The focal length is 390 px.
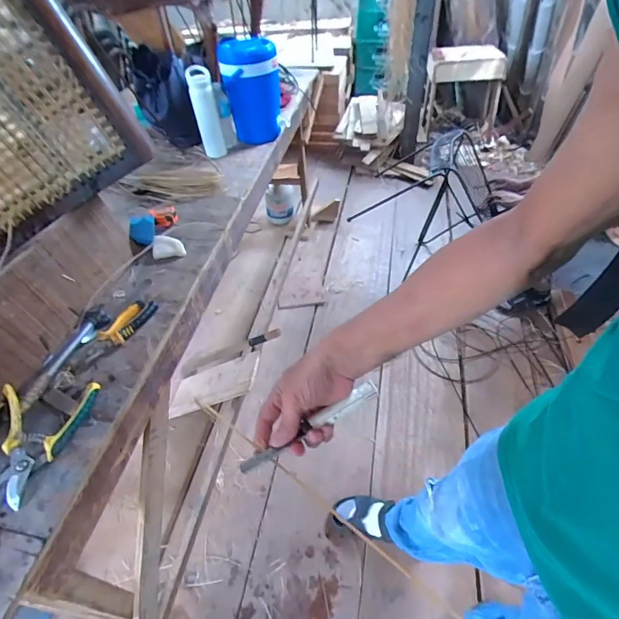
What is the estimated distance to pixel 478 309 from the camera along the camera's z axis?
0.41m

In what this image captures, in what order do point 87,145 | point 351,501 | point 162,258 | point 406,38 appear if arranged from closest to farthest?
point 87,145 < point 162,258 < point 351,501 < point 406,38

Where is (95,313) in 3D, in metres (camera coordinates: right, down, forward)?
(-0.410, 0.007, 0.750)

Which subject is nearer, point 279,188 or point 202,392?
point 202,392

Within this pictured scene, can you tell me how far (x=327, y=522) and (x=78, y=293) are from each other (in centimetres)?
91.3

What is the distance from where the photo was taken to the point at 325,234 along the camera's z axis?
6.557ft

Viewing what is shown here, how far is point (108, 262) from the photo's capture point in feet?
2.62

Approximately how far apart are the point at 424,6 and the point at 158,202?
1730mm

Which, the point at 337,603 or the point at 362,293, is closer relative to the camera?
the point at 337,603

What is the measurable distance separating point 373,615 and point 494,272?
3.347 ft

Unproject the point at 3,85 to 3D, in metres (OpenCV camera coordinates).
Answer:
(-0.483, -0.354, 0.619)

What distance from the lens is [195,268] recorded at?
84.8 centimetres

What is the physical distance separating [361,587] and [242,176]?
1159 millimetres

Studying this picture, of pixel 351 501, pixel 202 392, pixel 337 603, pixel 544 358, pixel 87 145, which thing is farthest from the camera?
pixel 544 358

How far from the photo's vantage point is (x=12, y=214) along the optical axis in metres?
0.69

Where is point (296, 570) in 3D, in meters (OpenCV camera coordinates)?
(-0.036, 0.706, 1.058)

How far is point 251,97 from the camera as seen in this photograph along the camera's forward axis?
1.21m

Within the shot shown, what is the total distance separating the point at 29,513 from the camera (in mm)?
521

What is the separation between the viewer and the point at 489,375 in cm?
145.0

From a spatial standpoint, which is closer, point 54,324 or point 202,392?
point 54,324

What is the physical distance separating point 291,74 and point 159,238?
1.06 metres

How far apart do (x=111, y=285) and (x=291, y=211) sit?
4.494 ft

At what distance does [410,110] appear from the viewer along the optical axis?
7.413ft
